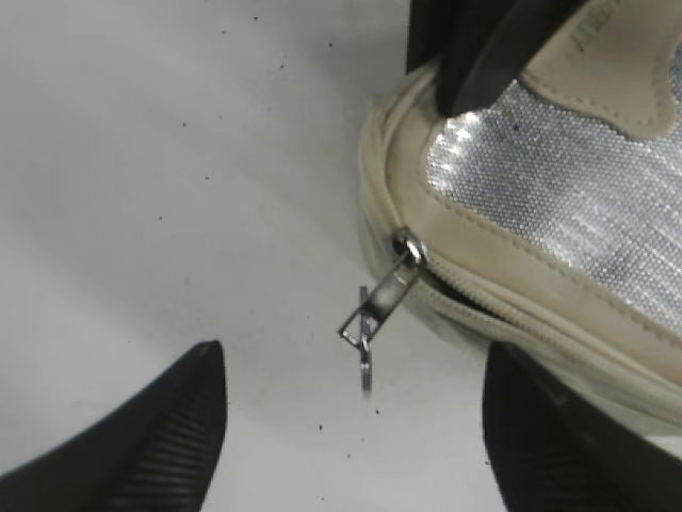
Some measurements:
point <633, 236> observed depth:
126 mm
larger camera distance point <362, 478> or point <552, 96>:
Point <362, 478>
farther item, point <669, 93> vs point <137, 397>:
Point <669, 93>
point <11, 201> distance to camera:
269 mm
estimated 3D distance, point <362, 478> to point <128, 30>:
258 mm
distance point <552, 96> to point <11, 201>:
260 mm
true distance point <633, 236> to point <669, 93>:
37 mm
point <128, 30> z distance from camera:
281 mm
